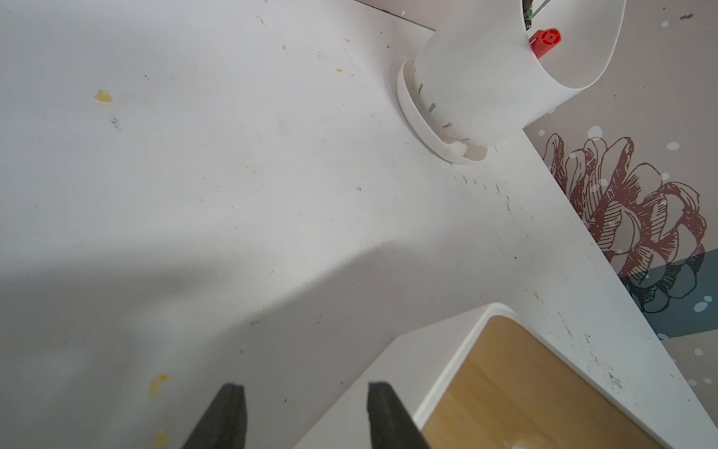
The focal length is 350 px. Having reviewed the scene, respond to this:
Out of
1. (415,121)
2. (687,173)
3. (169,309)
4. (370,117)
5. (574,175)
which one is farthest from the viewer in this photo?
(574,175)

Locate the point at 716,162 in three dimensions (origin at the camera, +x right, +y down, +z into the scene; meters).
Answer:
(0.439, -0.075, 0.500)

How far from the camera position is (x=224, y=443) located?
74 millimetres

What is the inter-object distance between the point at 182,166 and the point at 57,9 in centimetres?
9.7

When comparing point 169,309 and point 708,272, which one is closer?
point 169,309

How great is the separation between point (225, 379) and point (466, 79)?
0.858 feet

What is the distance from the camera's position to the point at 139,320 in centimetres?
12.2

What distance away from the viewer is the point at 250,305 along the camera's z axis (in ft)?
0.507

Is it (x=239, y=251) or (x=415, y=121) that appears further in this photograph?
(x=415, y=121)

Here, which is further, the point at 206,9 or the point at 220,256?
the point at 206,9

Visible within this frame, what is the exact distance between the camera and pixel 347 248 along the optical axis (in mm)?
210

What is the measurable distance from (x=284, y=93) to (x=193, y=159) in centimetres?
9.3

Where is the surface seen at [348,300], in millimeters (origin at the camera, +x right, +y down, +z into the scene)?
(-7, 38, 194)

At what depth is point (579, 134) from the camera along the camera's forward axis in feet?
1.907

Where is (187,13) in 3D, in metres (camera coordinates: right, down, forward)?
(-0.111, -0.128, 0.203)

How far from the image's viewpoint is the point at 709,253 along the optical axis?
52.1cm

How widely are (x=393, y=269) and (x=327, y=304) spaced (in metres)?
0.060

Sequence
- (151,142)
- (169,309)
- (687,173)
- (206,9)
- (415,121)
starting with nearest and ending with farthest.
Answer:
(169,309) → (151,142) → (206,9) → (415,121) → (687,173)

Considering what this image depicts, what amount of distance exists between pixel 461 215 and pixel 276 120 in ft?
0.593

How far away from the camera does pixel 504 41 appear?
0.848 feet

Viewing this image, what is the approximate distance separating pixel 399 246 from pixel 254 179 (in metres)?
0.109

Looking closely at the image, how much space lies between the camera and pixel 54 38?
0.461ft

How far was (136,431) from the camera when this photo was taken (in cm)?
11.0
